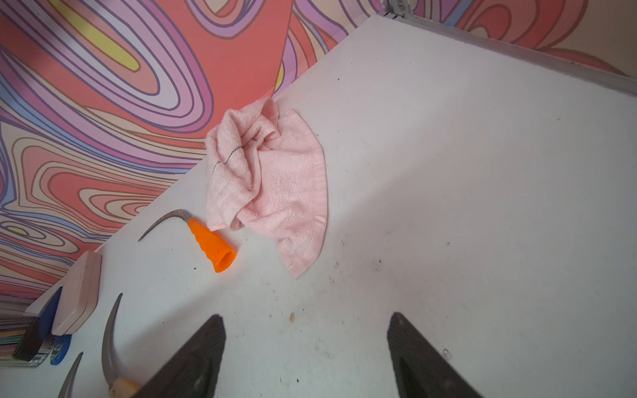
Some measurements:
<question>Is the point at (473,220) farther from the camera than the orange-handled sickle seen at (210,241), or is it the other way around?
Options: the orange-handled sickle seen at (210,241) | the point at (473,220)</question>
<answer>the orange-handled sickle seen at (210,241)</answer>
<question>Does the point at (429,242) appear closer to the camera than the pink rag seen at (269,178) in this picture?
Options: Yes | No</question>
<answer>Yes</answer>
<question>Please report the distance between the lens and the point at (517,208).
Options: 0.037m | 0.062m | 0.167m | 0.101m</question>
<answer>0.167m</answer>
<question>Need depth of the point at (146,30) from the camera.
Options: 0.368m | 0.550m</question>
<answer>0.368m</answer>
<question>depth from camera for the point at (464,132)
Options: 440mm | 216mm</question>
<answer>216mm</answer>
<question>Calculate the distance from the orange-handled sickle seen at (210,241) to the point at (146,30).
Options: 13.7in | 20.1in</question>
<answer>13.7in</answer>
